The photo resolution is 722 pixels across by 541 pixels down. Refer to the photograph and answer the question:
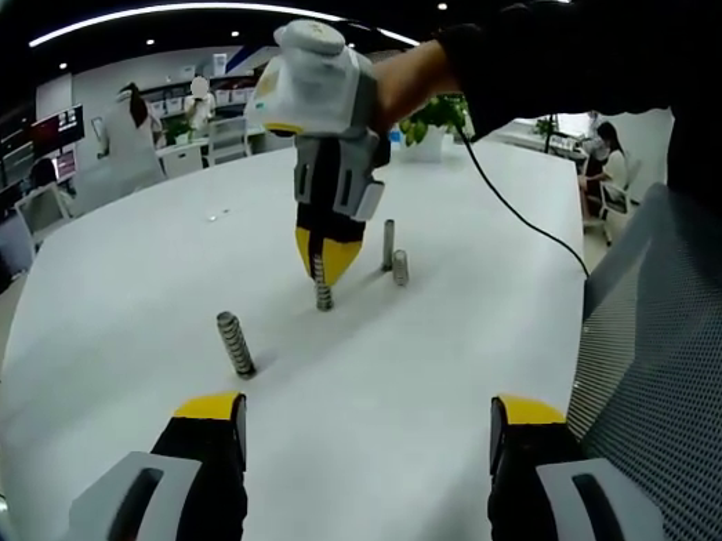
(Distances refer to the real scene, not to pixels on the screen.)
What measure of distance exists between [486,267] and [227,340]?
29.6 centimetres

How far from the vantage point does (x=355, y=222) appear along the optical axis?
220mm

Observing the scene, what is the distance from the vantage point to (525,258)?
353mm

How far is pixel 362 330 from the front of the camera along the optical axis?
25.1 cm

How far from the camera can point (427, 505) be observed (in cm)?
12.2

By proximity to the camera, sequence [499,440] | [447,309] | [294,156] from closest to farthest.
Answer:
[499,440]
[447,309]
[294,156]

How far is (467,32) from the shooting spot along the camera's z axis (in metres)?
0.169

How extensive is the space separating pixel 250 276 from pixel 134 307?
6.15 inches

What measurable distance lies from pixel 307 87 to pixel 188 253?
0.336m

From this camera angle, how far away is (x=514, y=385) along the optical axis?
0.189 metres

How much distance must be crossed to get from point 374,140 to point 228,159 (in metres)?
3.177

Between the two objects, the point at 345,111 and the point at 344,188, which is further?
the point at 344,188

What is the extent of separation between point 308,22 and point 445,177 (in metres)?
0.658

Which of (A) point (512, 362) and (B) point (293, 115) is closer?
(B) point (293, 115)

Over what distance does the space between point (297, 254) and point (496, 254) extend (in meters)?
0.264

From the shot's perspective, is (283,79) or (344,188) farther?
(344,188)

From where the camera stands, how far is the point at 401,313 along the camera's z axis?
0.883 feet

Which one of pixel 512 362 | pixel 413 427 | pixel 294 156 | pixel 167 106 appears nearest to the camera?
pixel 413 427

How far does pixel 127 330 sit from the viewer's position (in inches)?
9.29

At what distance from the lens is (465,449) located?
0.151 meters

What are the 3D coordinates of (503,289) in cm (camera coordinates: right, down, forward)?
(15.7, 2.1, 29.7)

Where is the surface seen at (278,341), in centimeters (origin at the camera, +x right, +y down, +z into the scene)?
(-7.1, 6.1, 23.9)

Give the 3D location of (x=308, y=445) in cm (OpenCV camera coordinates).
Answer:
(-3.4, 11.0, 15.9)
